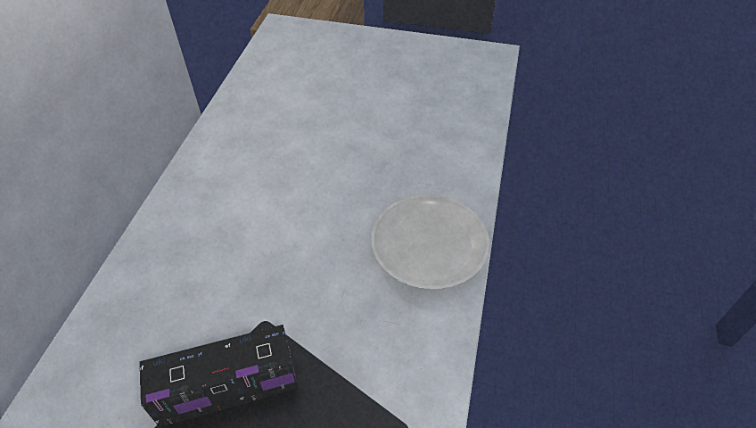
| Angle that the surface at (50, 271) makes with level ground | 90 deg |
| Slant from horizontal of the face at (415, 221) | 0 deg |
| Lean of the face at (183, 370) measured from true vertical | 90 deg |
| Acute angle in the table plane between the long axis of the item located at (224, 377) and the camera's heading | 74 deg |
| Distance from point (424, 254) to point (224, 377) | 335 mm |
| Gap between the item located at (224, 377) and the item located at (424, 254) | 168 mm |
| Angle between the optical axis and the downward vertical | 40 deg |
